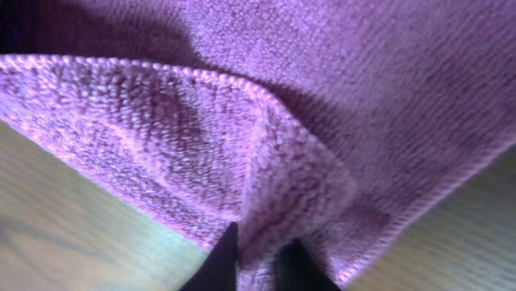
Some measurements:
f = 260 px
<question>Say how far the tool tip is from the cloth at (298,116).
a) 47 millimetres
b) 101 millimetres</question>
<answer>a</answer>
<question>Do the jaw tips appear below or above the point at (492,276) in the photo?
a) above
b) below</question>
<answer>a</answer>
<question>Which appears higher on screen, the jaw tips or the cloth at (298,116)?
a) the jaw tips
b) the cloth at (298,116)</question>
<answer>b</answer>
